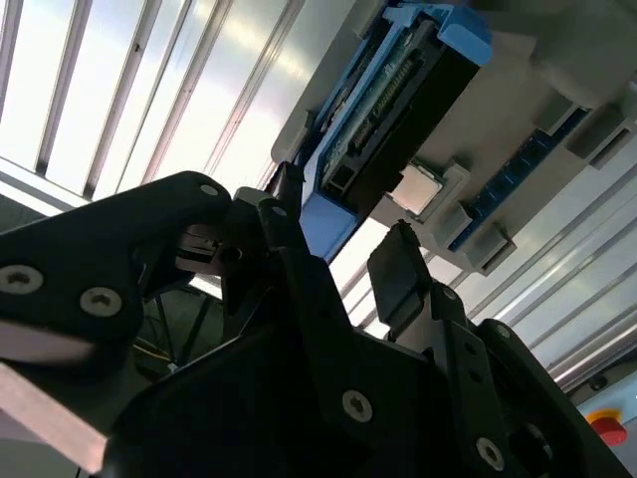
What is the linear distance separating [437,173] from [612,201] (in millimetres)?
151

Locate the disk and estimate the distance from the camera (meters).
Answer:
[398,110], 0.136 meters

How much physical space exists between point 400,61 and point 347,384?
11.3cm

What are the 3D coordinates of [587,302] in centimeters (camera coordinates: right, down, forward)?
(25.7, 6.2, 37.0)

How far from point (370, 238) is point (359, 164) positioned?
0.667ft

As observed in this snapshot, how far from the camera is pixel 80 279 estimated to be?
0.066m

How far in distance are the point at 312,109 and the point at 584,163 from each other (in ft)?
0.694

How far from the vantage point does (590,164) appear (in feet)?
0.894

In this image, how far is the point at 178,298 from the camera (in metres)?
1.467

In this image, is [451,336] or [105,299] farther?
[451,336]

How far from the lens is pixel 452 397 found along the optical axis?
77mm

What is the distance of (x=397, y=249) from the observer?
0.142m

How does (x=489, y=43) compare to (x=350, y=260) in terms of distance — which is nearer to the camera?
(x=489, y=43)

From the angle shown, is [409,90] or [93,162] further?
[93,162]

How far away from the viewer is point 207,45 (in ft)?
0.889

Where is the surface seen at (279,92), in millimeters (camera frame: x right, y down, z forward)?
(-27, -105, 285)

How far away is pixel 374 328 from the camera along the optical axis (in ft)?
1.315

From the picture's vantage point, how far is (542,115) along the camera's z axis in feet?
0.905
